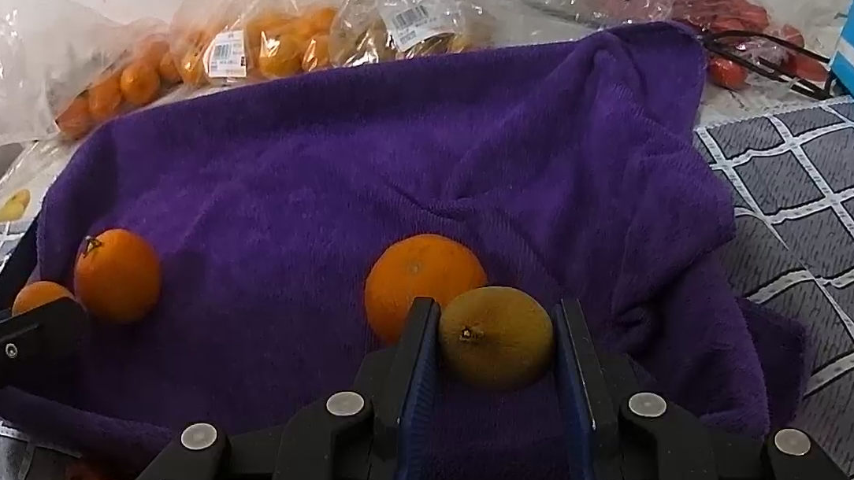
the yellowish fruit measured width - 2.4 cm
less depth (the purple towel vs the orange) - The orange
the yellowish fruit depth estimate - 9.7 cm
